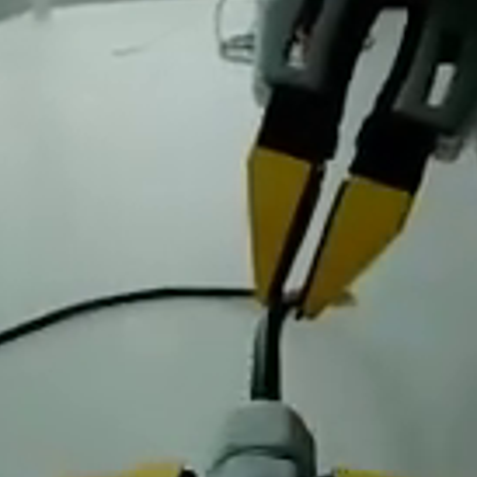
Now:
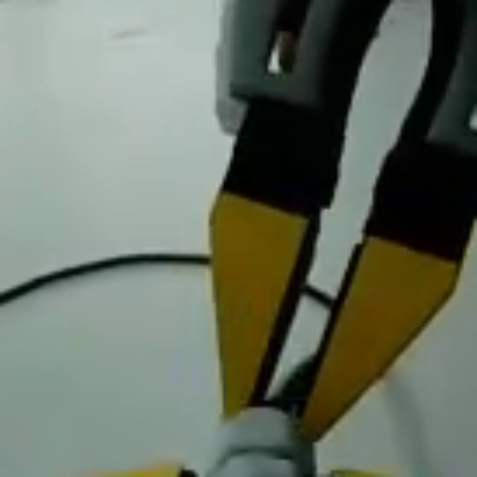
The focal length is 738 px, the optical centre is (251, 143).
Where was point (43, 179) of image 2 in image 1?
[46, 197]
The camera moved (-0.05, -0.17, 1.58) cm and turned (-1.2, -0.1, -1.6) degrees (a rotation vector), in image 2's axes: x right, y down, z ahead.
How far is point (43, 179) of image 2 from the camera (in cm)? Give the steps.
Same point in image 1: (46, 197)
Lens distortion: too large to triangulate
Estimated depth ≈ 70.7 cm
